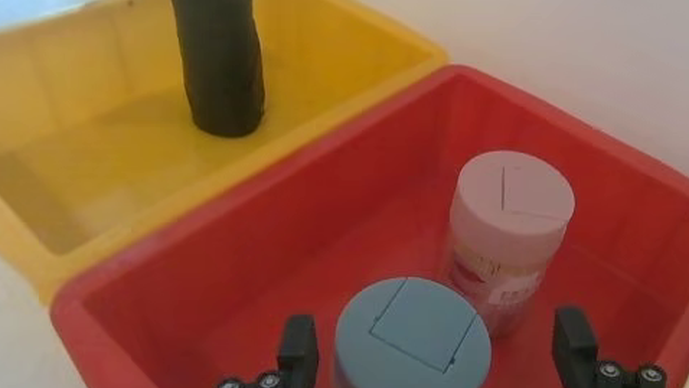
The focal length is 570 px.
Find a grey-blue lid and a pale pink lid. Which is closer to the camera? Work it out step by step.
Grey-blue lid: pixel (412, 344), depth: about 17.8 cm
Pale pink lid: pixel (512, 209), depth: about 23.6 cm
Depths: 17.8 < 23.6
Answer: grey-blue lid
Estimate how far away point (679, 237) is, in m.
0.295
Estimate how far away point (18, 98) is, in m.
0.341
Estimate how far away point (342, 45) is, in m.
0.399
